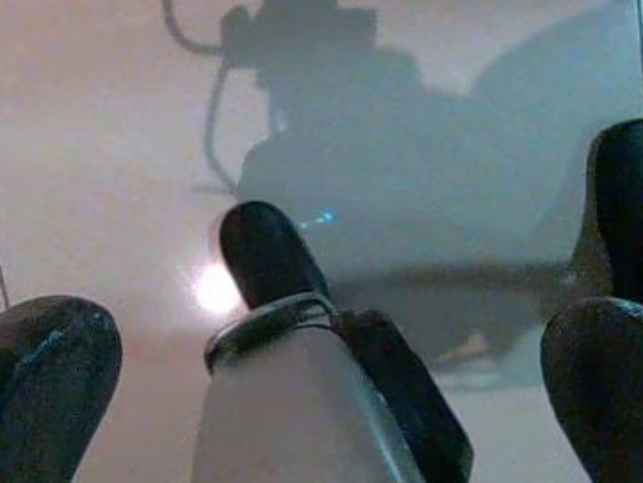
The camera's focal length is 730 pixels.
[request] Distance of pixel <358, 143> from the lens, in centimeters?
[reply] Measured from the camera, pixel <358, 143> is 61.2 cm away.
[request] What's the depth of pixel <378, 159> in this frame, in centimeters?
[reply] From the viewpoint of this photo, pixel <378, 159> is 61.4 cm away.
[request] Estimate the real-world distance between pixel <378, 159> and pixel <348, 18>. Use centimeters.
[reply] The distance of pixel <378, 159> from pixel <348, 18> is about 11.7 cm.
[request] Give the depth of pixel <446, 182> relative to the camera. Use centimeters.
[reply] Measured from the camera, pixel <446, 182> is 62.1 cm away.
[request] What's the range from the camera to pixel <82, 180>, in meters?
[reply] Pixel <82, 180> appears at a camera distance of 0.597 m.
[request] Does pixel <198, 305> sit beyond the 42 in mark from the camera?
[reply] nope
